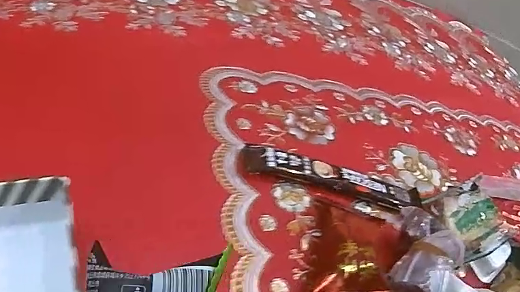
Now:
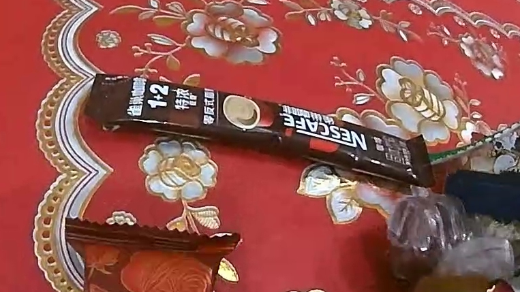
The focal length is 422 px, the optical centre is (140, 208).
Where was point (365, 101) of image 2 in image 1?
[383, 168]
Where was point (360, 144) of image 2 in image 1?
[382, 189]
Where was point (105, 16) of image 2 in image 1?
[239, 109]
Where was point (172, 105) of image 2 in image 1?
[289, 163]
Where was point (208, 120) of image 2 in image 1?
[307, 172]
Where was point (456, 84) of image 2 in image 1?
[440, 159]
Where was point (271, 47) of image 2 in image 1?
[331, 136]
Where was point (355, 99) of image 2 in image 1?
[377, 167]
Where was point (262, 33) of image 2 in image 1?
[325, 127]
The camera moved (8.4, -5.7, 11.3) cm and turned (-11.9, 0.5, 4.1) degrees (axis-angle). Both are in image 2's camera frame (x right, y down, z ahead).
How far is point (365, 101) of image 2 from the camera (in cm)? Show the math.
In image 1: (383, 168)
Lens distortion: too large to triangulate
Depth by eye ~ 17.7 cm
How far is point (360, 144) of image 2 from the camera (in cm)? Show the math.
In image 1: (382, 189)
Lens distortion: too large to triangulate
Depth by eye ~ 15.3 cm
